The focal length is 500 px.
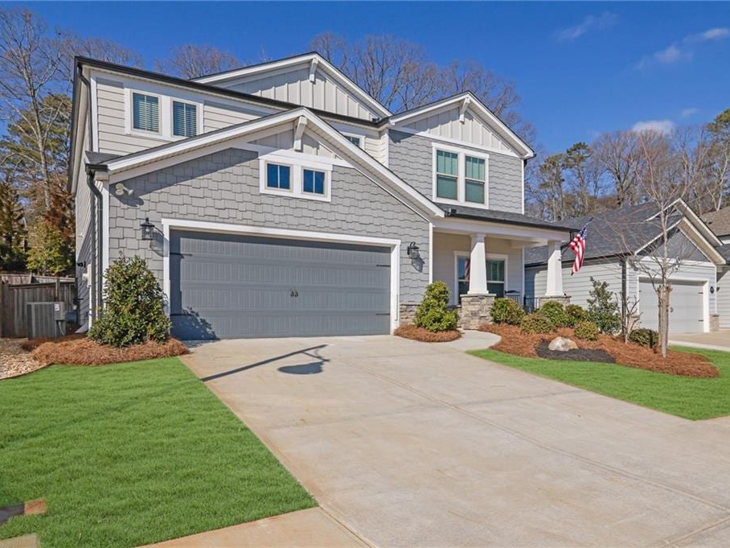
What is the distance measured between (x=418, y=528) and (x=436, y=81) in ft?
103

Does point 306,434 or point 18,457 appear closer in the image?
point 18,457

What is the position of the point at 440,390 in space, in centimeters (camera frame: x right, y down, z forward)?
(112, 172, 730)

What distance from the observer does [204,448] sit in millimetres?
4506

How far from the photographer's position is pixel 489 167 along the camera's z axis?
1657cm

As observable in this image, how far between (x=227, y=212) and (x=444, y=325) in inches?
227

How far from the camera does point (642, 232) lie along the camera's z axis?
1809 cm

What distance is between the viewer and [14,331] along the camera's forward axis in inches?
512

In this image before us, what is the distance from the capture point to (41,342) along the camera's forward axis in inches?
410

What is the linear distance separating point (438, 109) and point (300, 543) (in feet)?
47.9

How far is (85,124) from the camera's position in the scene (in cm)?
1341

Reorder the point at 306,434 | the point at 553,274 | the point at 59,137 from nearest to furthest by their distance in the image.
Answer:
the point at 306,434
the point at 553,274
the point at 59,137

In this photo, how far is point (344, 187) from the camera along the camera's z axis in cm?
1223

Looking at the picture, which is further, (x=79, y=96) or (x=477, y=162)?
(x=477, y=162)

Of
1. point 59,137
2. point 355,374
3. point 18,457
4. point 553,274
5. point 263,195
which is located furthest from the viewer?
point 59,137

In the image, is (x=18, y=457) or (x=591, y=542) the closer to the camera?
(x=591, y=542)

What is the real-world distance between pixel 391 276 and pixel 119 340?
6580mm

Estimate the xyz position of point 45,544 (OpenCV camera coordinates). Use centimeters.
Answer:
(-182, 154, 291)

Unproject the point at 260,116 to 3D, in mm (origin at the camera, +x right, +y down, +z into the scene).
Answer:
(-2920, -4405, 13999)

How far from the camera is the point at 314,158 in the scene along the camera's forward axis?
11.8m

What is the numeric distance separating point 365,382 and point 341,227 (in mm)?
5458

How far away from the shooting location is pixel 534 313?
13867 mm

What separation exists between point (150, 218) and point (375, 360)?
208 inches
